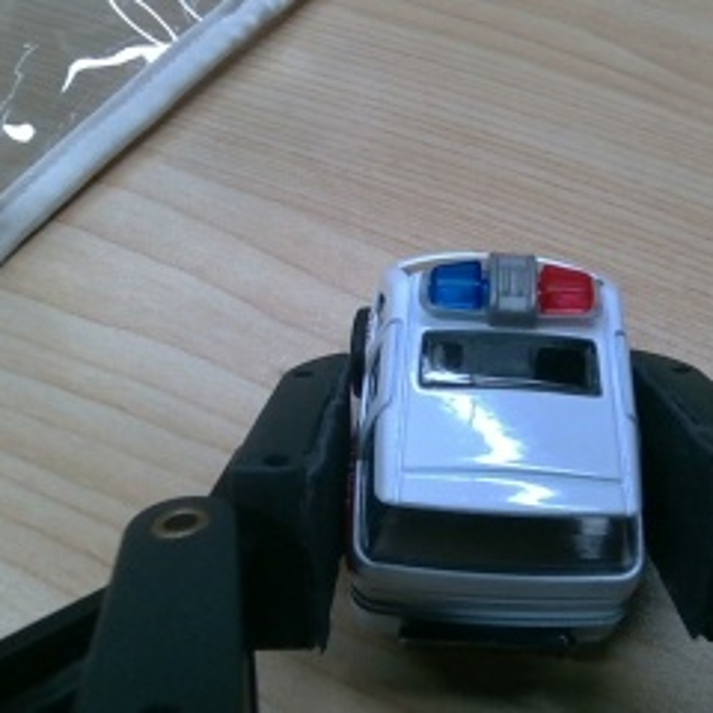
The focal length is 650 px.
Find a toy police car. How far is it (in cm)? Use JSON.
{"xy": [497, 518], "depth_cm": 7.3}
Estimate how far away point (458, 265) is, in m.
0.087
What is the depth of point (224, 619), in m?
0.051
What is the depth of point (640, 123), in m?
0.161
